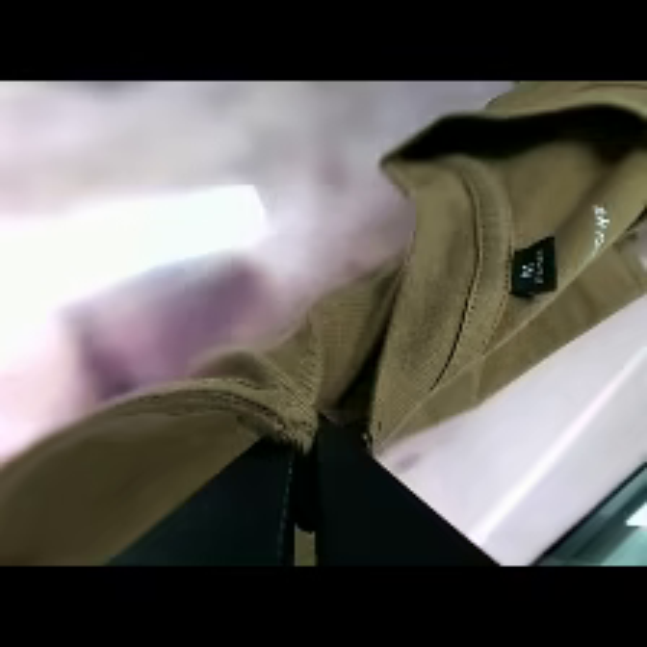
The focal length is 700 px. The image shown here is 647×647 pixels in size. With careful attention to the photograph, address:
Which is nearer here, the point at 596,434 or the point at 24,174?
the point at 24,174

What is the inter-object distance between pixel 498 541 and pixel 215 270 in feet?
0.976

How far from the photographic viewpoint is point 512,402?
1.827 ft

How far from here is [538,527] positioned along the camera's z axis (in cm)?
55.2

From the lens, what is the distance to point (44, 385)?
370mm

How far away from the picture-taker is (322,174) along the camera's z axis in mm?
496

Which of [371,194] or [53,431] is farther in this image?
[371,194]

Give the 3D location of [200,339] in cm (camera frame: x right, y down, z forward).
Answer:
(-6.1, 0.3, 42.2)

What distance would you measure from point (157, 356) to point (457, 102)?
0.339 meters

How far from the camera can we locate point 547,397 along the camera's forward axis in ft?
1.902

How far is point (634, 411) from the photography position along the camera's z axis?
638mm

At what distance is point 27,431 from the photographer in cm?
36.2

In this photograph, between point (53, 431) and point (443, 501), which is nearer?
point (53, 431)

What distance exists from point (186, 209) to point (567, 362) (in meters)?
0.360

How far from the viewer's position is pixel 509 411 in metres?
0.554

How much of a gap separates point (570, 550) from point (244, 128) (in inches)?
16.54

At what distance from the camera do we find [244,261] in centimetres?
44.6

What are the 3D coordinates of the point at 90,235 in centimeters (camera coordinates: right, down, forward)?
(-12.0, -5.7, 39.7)

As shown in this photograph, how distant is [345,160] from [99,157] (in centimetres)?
18.2

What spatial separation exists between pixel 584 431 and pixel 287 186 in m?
0.338

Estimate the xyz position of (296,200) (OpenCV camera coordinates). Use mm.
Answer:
(-4, -92, 479)
